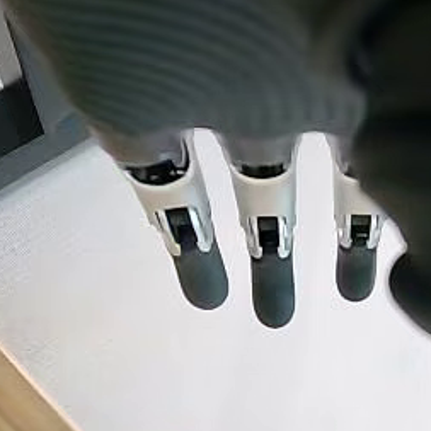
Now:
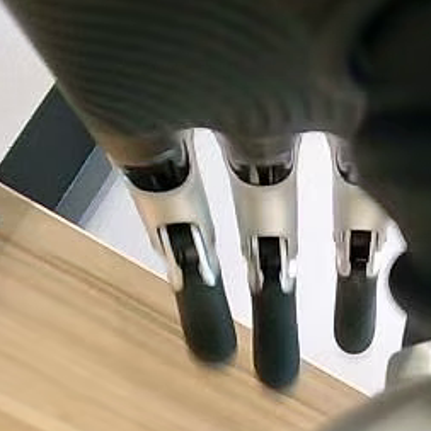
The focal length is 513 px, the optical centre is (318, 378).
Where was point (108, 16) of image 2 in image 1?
on the gripper
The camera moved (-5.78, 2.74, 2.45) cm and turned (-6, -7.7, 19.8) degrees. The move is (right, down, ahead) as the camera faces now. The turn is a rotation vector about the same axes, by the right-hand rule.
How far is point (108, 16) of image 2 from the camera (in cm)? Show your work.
In image 1: it moves with the camera, so can't triangulate
Depth ~ 6.0 cm
